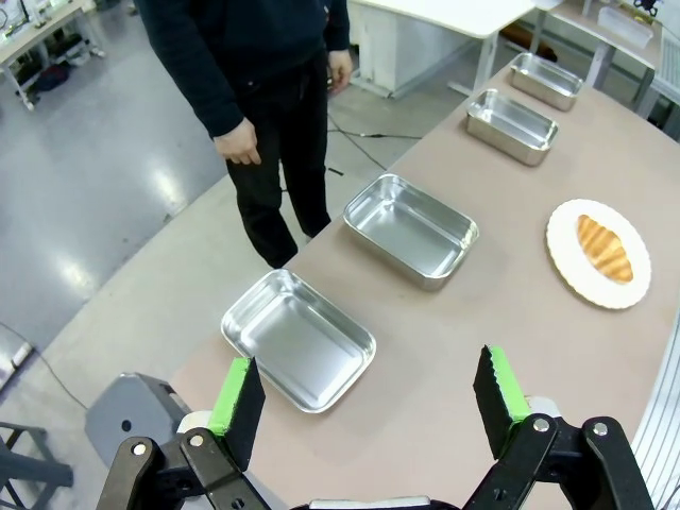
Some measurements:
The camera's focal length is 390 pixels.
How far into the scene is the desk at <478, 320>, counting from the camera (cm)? approximately 52.9 cm
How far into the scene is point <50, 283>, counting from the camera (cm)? approximately 165.5 cm
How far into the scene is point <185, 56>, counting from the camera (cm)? approximately 60.0 cm
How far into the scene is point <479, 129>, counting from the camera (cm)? approximately 70.1 cm
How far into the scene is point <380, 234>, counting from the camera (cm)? approximately 61.1 cm
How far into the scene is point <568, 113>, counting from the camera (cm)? approximately 78.0 cm
